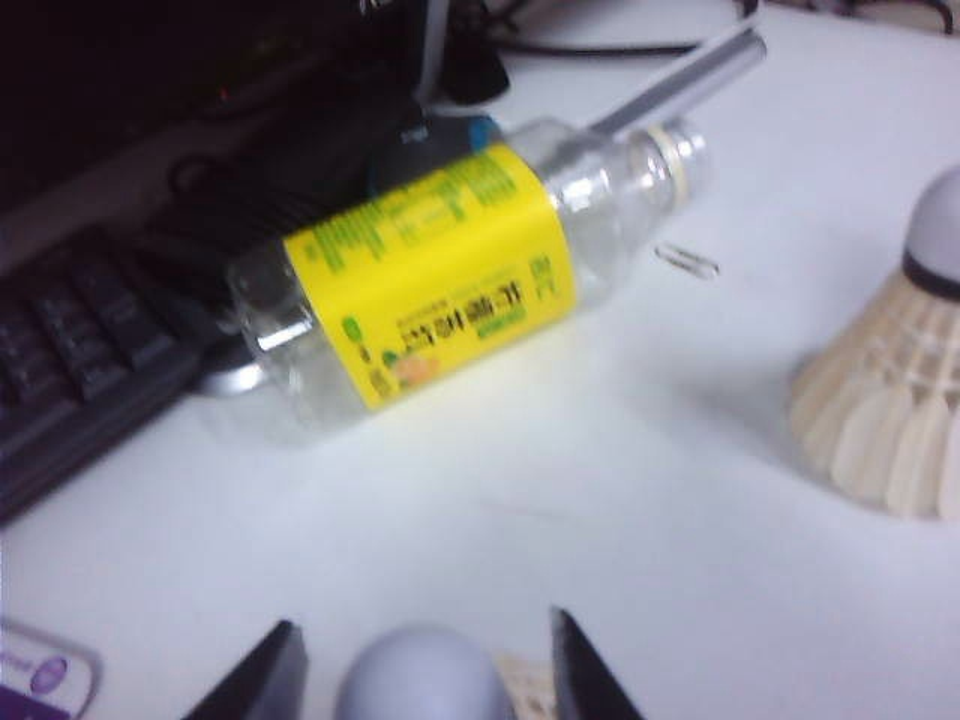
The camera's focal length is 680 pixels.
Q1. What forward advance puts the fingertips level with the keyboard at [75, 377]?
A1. 150 mm.

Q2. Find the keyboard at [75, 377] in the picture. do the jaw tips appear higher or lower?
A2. Lower.

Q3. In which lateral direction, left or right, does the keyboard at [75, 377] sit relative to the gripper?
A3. Left.

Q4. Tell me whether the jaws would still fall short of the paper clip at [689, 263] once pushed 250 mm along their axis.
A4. Nope.

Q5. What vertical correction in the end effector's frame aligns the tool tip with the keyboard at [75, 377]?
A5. 47 mm down.

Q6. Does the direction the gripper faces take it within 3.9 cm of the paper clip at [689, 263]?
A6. Nope.

